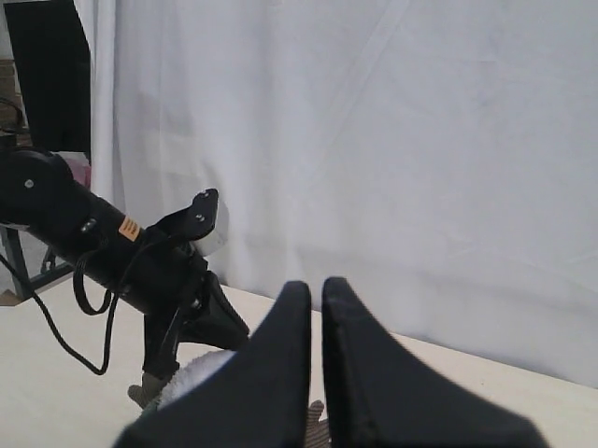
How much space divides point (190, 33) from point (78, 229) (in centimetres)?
50.9

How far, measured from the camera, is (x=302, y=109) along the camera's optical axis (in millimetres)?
748

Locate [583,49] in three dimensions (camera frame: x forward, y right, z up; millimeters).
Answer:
(566, 347, 190)

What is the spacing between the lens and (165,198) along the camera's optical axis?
0.906 m

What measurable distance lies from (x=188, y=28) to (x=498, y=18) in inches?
19.06

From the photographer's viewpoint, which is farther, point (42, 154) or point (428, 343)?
point (428, 343)

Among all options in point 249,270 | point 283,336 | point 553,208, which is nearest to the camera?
point 283,336

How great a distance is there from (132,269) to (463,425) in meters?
0.389

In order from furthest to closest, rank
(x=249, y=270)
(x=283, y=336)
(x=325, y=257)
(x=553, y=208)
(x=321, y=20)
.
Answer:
(x=249, y=270) → (x=325, y=257) → (x=321, y=20) → (x=553, y=208) → (x=283, y=336)

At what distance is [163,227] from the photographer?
1.466 feet

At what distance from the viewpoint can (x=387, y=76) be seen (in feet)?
2.220

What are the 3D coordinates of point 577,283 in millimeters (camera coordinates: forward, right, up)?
(636, 382, -107)

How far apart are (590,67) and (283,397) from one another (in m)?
0.647

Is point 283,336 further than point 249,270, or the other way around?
point 249,270

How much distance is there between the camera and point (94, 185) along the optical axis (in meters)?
0.925

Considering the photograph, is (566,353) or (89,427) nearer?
(89,427)

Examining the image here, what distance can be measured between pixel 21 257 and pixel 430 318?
119.7 cm

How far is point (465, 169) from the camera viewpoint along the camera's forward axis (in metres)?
0.661

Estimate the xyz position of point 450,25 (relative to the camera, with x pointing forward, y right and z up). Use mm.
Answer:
(624, 205, 242)

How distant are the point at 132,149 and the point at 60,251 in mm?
551

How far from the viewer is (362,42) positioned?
2.230 feet

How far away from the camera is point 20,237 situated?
53.52 inches

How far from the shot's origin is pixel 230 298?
868 mm
